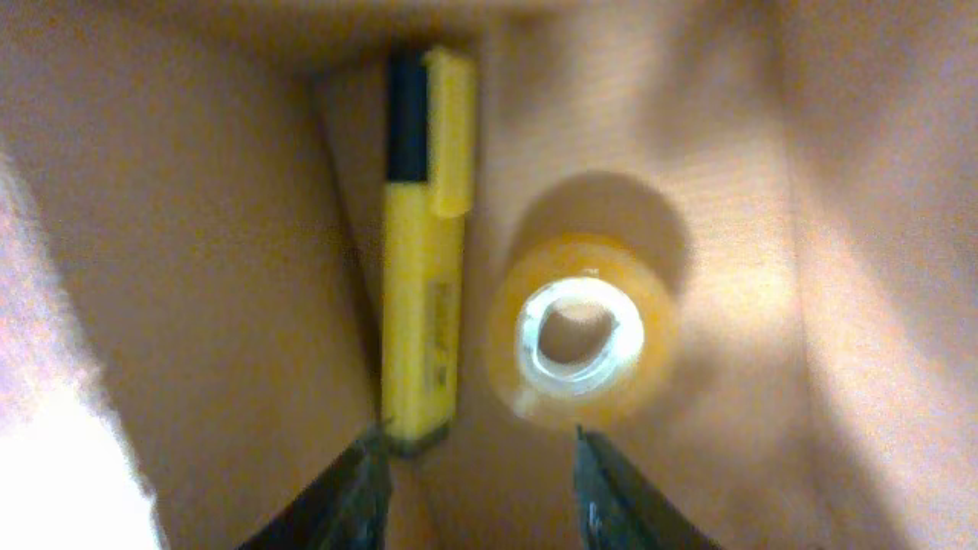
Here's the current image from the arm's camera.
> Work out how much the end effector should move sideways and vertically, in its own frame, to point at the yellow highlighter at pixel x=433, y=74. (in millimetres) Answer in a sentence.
To line the gripper up with the yellow highlighter at pixel x=433, y=74 in its own frame, it should move 14 millimetres left and 65 millimetres up.
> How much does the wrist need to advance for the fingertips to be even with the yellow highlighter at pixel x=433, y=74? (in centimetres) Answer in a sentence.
The gripper's remaining advance to be level with the yellow highlighter at pixel x=433, y=74 is 7.3 centimetres.
